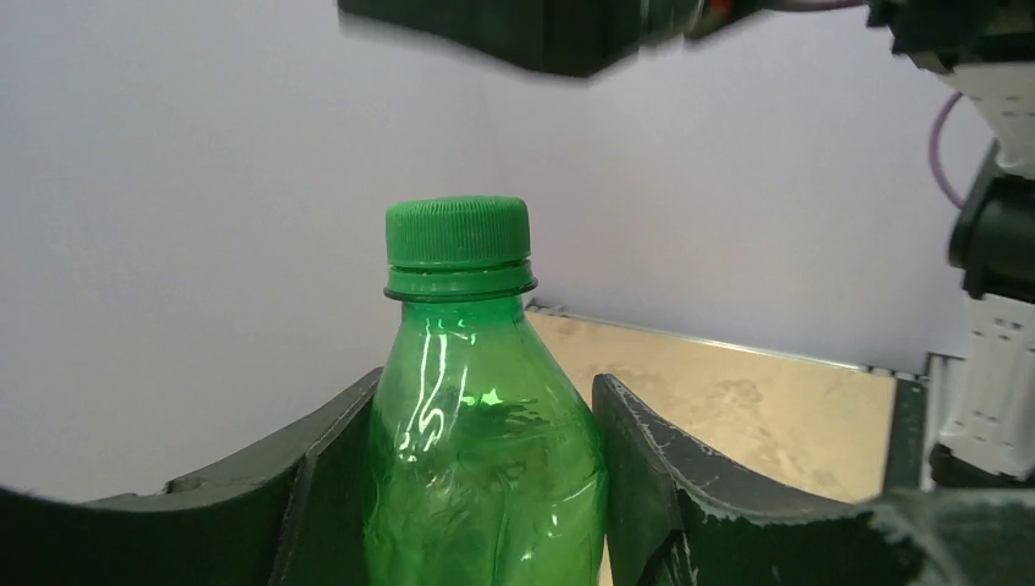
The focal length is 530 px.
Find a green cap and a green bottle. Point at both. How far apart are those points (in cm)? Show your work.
Green cap: at (458, 237), depth ≈ 9.9 cm
Green bottle: at (486, 501), depth ≈ 9.7 cm
Difference across the image ≈ 4.9 cm
Depth difference = 9.9 - 9.7 = 0.2 cm
Distance = √(difference across the image² + depth difference²) = √(4.9² + 0.2²) = 4.9 cm
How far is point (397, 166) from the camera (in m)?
0.822
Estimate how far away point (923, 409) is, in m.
0.722
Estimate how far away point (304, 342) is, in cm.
75.6
